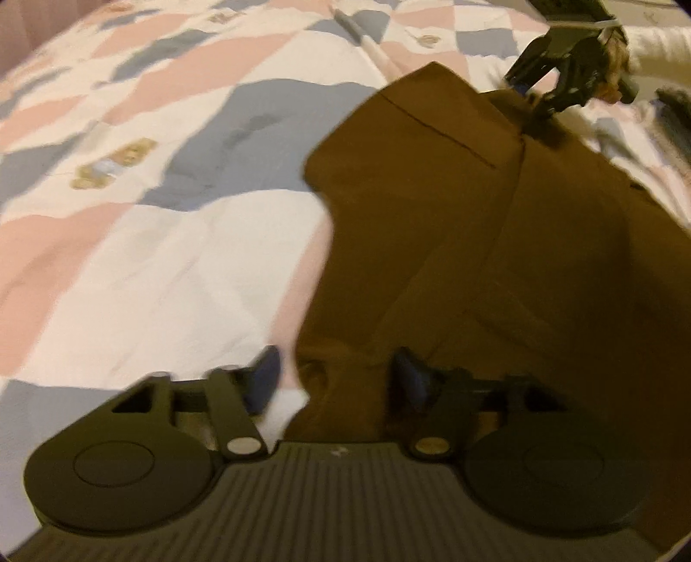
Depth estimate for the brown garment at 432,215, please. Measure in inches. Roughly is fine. The brown garment at 432,215 has a depth from the camera of 7 inches.
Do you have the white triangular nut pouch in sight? no
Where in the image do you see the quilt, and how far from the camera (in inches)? 172,259, 6 inches
